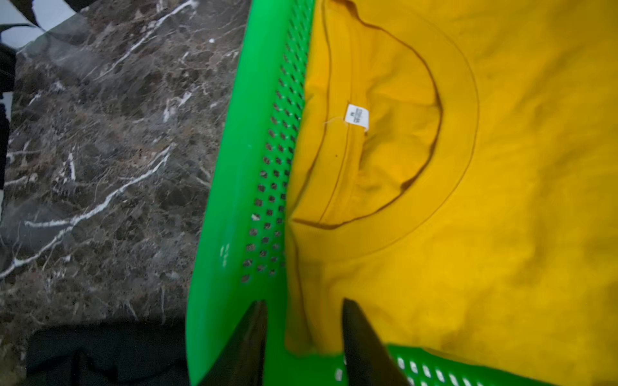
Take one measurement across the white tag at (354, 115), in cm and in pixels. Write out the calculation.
True span ≈ 1.7 cm
Edges: (346, 113), (369, 121)
Span in the image = √((369 − 346)² + (121 − 113)²) = 24 px
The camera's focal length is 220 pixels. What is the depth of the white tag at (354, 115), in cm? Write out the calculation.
Distance from the camera = focal length × true span / span in the image = 220 × 1.7 / 24 = 15.6 cm
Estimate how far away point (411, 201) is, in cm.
13.4
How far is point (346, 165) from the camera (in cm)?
14.1
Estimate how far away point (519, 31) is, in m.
0.141
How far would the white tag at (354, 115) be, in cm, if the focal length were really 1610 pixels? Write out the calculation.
Distance from the camera = focal length × true span / span in the image = 1610 × 1.7 / 24 = 114.0 cm
